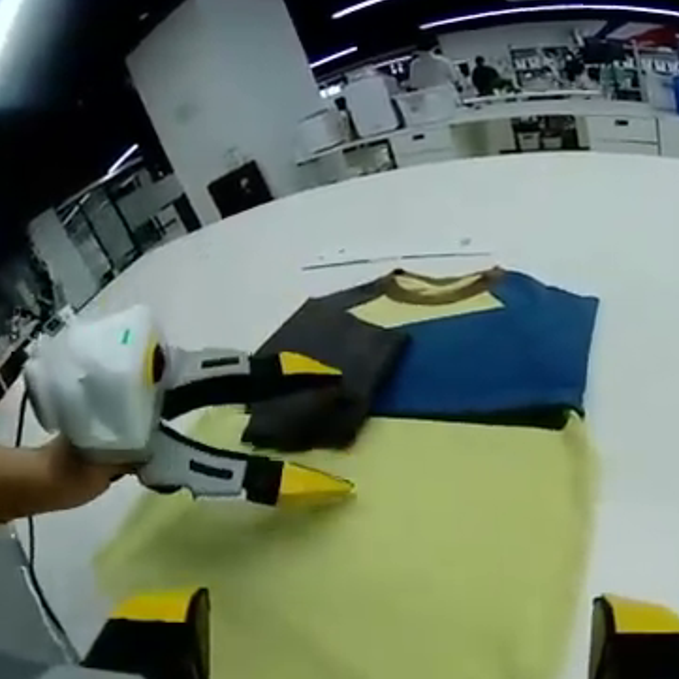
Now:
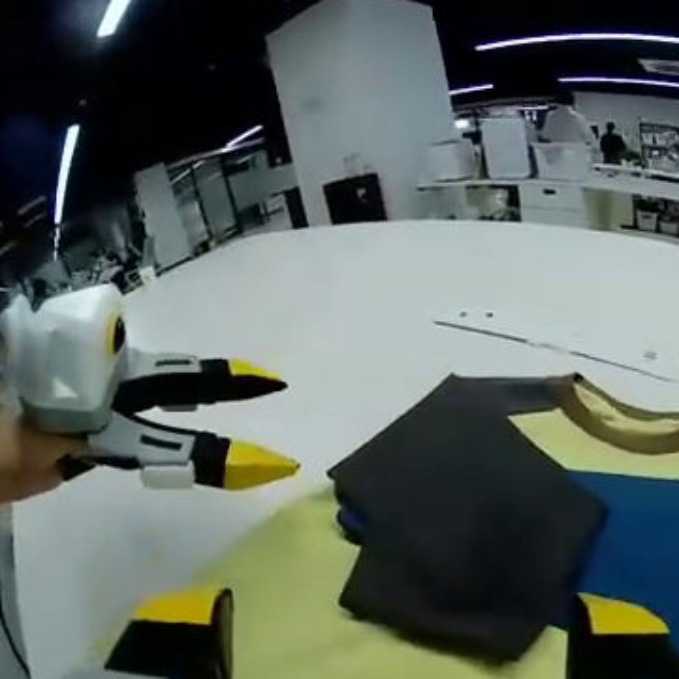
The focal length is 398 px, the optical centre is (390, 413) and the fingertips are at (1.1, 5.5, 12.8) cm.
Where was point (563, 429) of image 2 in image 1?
[386, 306]
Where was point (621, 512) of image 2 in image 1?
[428, 341]
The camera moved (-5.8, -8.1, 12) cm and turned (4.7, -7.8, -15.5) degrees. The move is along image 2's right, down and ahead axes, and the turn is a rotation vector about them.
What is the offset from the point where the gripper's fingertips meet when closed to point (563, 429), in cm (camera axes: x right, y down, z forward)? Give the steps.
In image 1: (386, 306)
Lens distortion: too large to triangulate
Depth ≈ 28.6 cm
Right of the camera ≈ 13.3 cm
Down from the camera ≈ 1.2 cm
From the fingertips = (right, down, depth) − fingertips = (13.3, 1.2, 28.6) − (1.1, 5.5, 12.8) = (12.2, -4.3, 15.8) cm
Is that point where the fingertips would close? no
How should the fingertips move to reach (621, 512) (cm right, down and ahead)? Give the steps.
In image 1: (428, 341)
Lens distortion: too large to triangulate
Depth ≈ 21.4 cm
Right of the camera ≈ 14.5 cm
Down from the camera ≈ 6.2 cm
From the fingertips = (right, down, depth) − fingertips = (14.5, 6.2, 21.4) − (1.1, 5.5, 12.8) = (13.4, 0.7, 8.6) cm
Is that point where the fingertips would close? no
